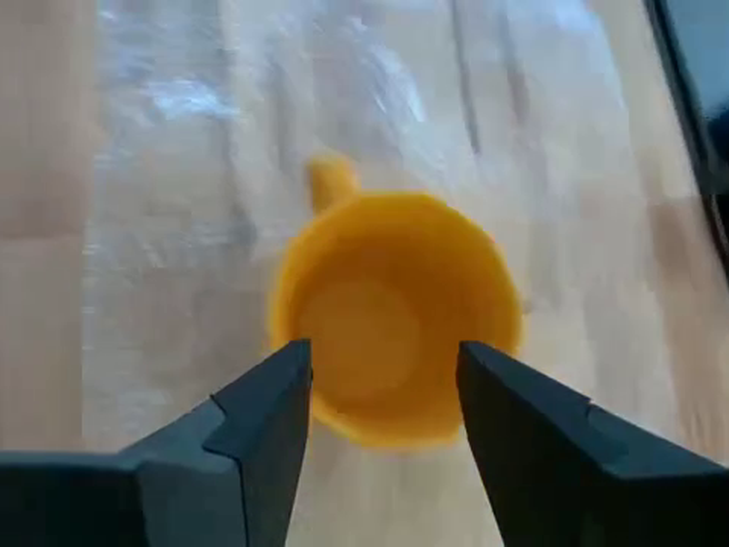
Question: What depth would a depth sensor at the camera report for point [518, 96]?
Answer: 31.5cm

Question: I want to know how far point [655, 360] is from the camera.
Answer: 28.8cm

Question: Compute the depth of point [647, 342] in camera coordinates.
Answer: 29.0cm

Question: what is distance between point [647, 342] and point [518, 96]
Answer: 16.8cm

